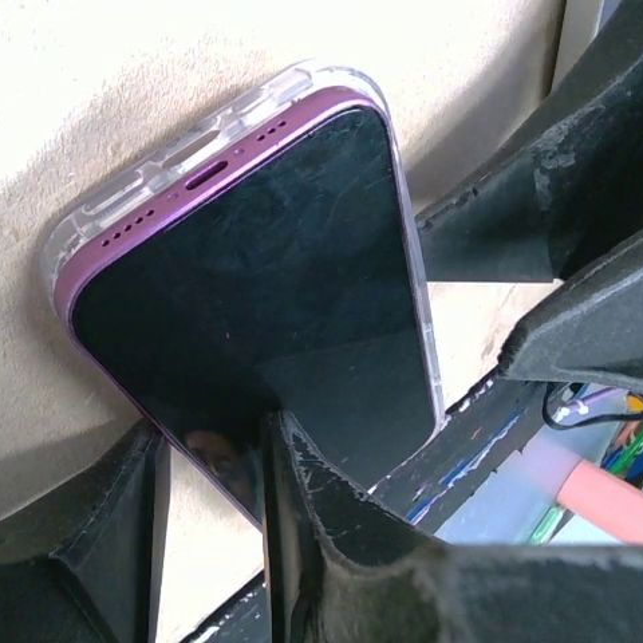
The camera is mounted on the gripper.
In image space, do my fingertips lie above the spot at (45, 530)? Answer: yes
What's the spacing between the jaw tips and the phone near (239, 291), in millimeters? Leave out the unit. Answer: 46
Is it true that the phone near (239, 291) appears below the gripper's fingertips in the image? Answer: no
